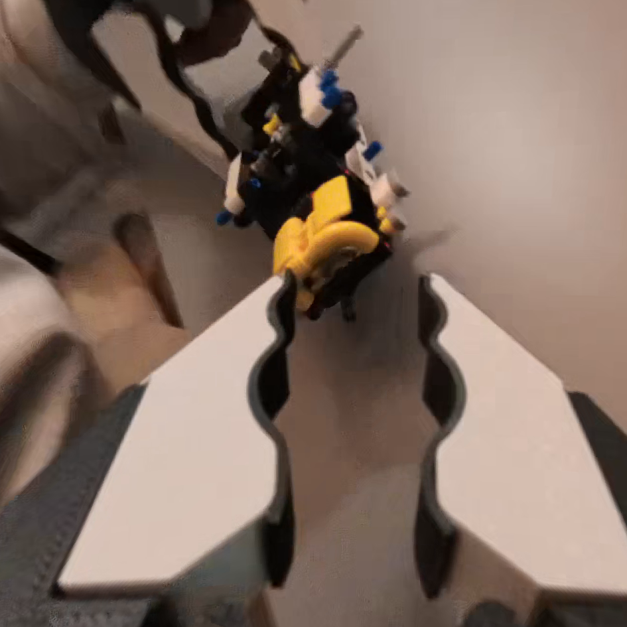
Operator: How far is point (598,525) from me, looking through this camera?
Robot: 2.6 inches
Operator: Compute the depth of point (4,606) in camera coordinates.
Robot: 2.5 inches
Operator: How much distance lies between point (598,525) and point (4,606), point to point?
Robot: 2.8 inches
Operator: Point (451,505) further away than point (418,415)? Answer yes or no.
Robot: no
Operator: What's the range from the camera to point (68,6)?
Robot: 10.0 inches
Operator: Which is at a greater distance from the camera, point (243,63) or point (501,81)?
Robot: point (243,63)
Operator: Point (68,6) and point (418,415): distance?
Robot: 9.3 inches
